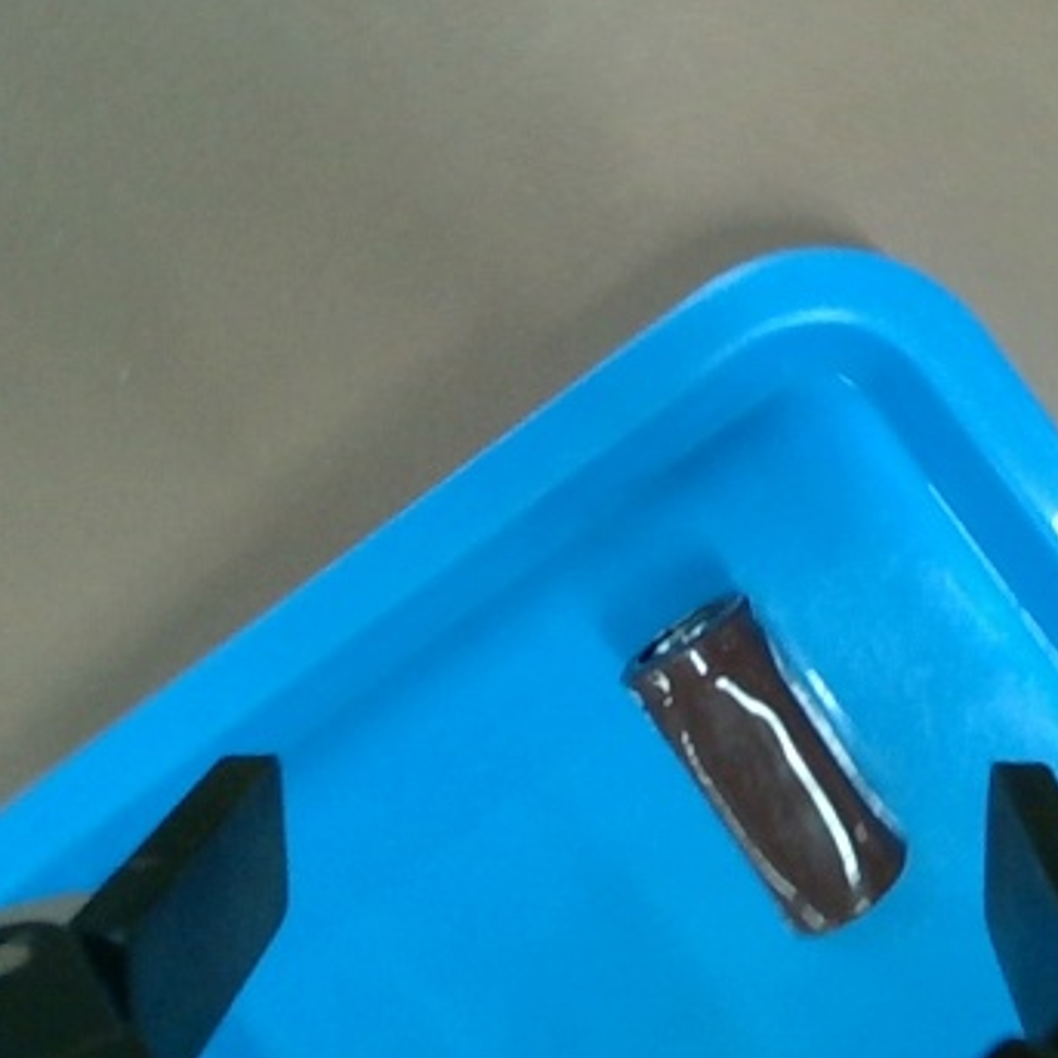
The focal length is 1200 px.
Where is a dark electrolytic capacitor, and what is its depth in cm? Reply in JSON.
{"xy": [763, 760], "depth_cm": 22.6}
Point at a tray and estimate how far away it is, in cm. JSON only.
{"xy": [427, 859], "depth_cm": 25.5}
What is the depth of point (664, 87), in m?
0.249
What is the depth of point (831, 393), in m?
0.248
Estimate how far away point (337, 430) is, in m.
0.255
